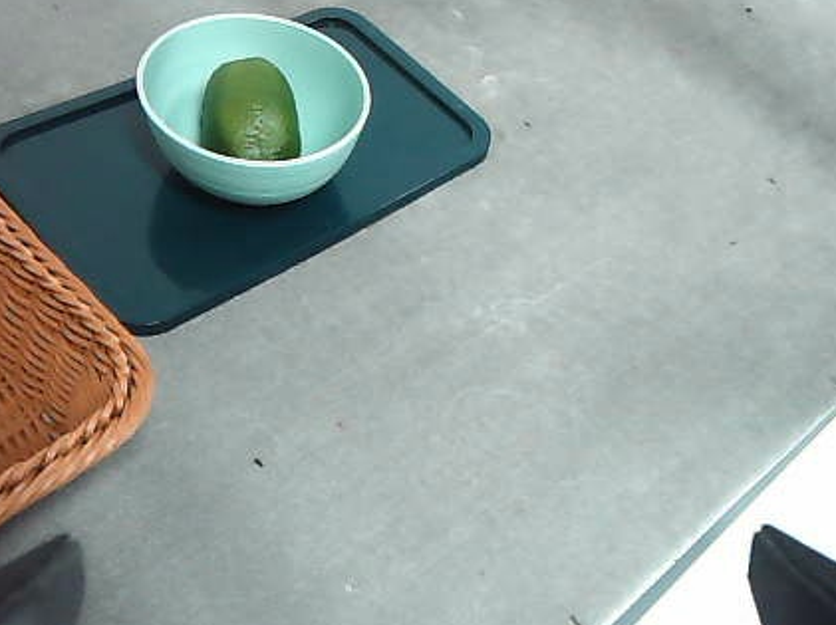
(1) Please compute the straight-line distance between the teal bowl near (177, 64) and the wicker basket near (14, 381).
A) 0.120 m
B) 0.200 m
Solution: B)
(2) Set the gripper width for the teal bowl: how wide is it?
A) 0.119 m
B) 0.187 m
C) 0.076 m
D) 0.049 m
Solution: A)
